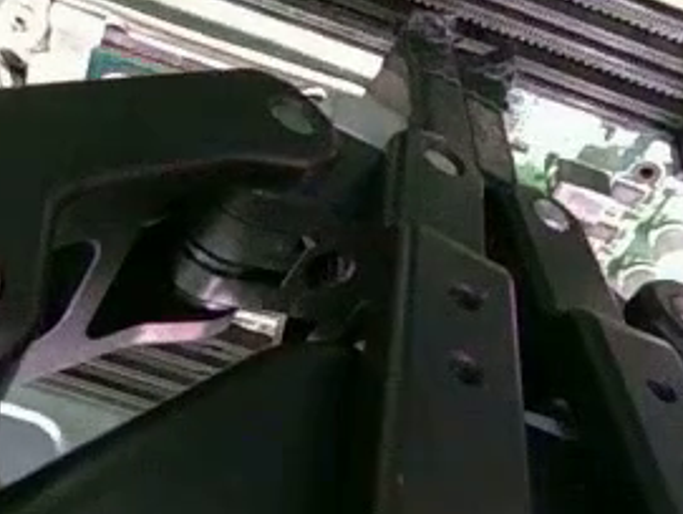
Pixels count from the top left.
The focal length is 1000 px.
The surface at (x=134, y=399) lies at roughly 0.246 m from the camera.
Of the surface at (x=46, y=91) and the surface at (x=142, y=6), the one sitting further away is the surface at (x=142, y=6).
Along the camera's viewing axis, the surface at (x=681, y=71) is 0.160 m out.
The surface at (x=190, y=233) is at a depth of 0.108 m.
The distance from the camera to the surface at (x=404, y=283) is 0.089 m.
